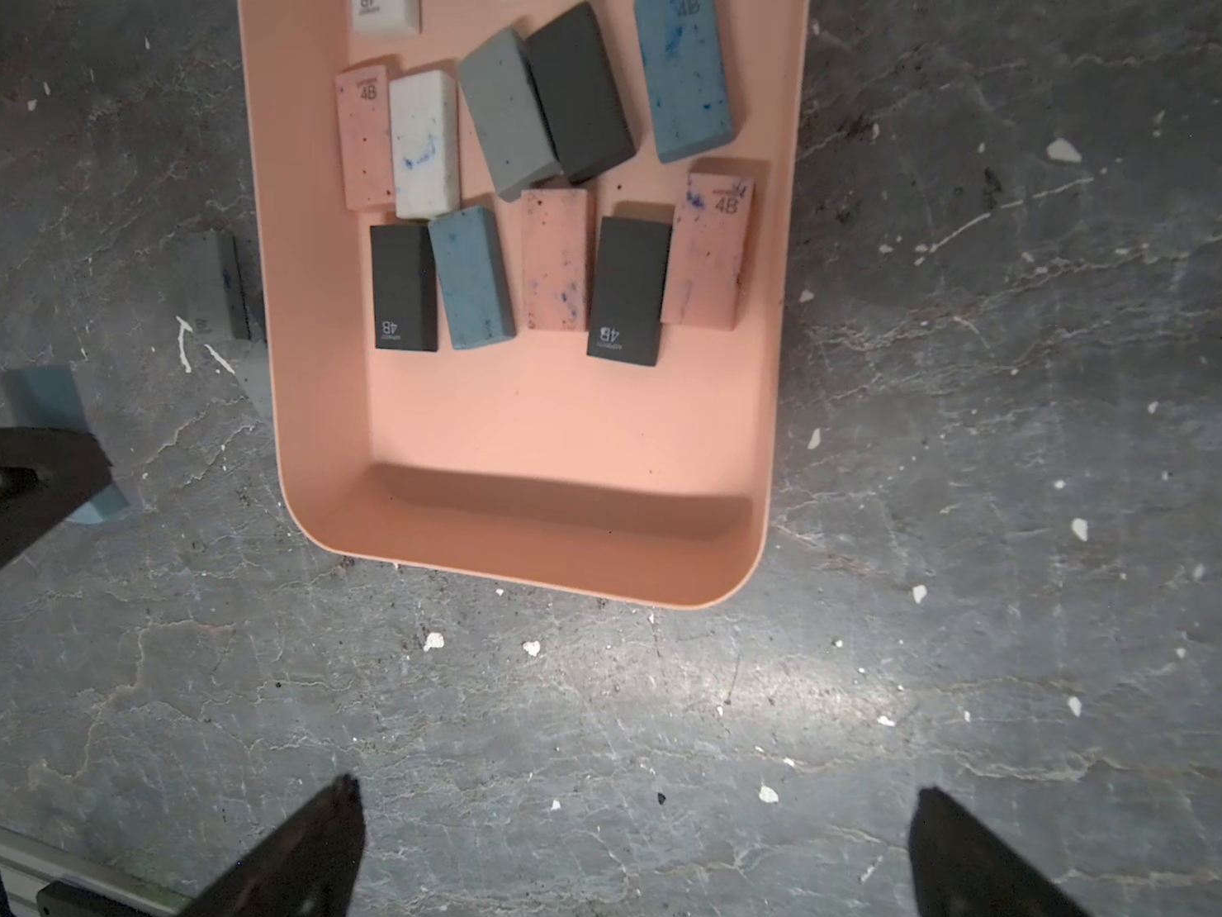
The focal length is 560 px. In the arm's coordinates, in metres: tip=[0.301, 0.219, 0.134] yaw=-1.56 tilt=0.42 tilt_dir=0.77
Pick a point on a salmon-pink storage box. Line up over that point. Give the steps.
Salmon-pink storage box: at (532, 463)
Spot straight below the gripper: (746, 584)
Offset right in the image: about -0.089 m
Offset up in the image: about 0.041 m
Image right, in the arm's axes = (cos(yaw), sin(yaw)) = (cos(-1.56), sin(-1.56)) = (0.011, -1.000)
Image up, in the arm's axes = (-sin(yaw), cos(yaw)) = (1.000, 0.011)
Move = offset right * image right + offset up * image up = -0.089 * (0.011, -1.000) + 0.041 * (1.000, 0.011) = (0.040, 0.089) m
Target = tip + move = (0.301, 0.219) + (0.040, 0.089) = (0.341, 0.308) m
Length of the move = sqrt(0.040^2 + 0.089^2) = 0.098 m
Lined up already (within 0.02 m)? 0.098 >= 0.02, so no
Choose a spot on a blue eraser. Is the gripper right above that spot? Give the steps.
Blue eraser: at (680, 35)
Spot straight below the gripper: (746, 584)
Offset right in the image: about -0.023 m
Offset up in the image: about 0.172 m
Image right, in the arm's axes = (cos(yaw), sin(yaw)) = (cos(-1.56), sin(-1.56)) = (0.011, -1.000)
Image up, in the arm's axes = (-sin(yaw), cos(yaw)) = (1.000, 0.011)
Move = offset right * image right + offset up * image up = -0.023 * (0.011, -1.000) + 0.172 * (1.000, 0.011) = (0.172, 0.025) m
Target = tip + move = (0.301, 0.219) + (0.172, 0.025) = (0.473, 0.244) m
Length of the move = sqrt(0.172^2 + 0.025^2) = 0.174 m
Lined up (within 0.02 m)? 0.174 >= 0.02, so no
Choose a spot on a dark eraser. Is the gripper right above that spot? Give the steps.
Dark eraser: at (636, 242)
Spot straight below the gripper: (746, 584)
Offset right in the image: about -0.039 m
Offset up in the image: about 0.115 m
Image right, in the arm's axes = (cos(yaw), sin(yaw)) = (cos(-1.56), sin(-1.56)) = (0.011, -1.000)
Image up, in the arm's axes = (-sin(yaw), cos(yaw)) = (1.000, 0.011)
Move = offset right * image right + offset up * image up = -0.039 * (0.011, -1.000) + 0.115 * (1.000, 0.011) = (0.115, 0.040) m
Target = tip + move = (0.301, 0.219) + (0.115, 0.040) = (0.416, 0.259) m
Length of the move = sqrt(0.115^2 + 0.040^2) = 0.122 m
Lined up (within 0.02 m)? 0.122 >= 0.02, so no
